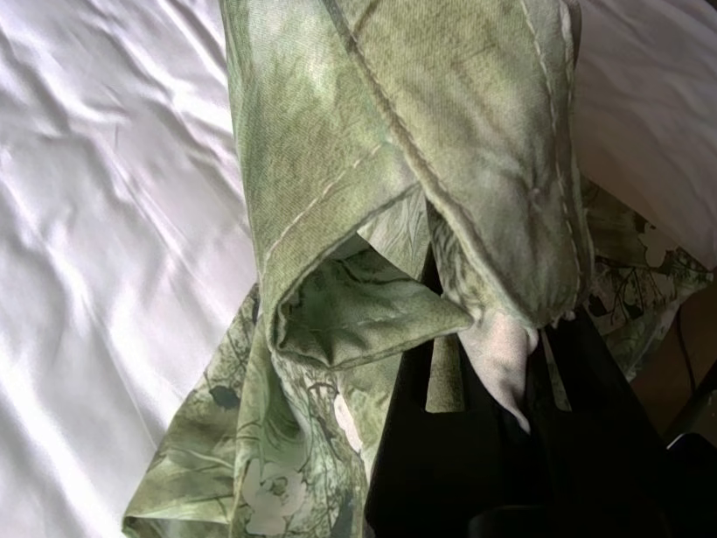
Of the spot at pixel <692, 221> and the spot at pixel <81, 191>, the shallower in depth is the spot at pixel <81, 191>.
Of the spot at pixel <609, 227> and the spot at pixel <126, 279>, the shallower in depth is the spot at pixel <126, 279>.
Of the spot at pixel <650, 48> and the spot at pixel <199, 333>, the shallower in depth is the spot at pixel <199, 333>.
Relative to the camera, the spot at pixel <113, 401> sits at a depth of 38 cm.
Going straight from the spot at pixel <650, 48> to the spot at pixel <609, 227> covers 23 cm.
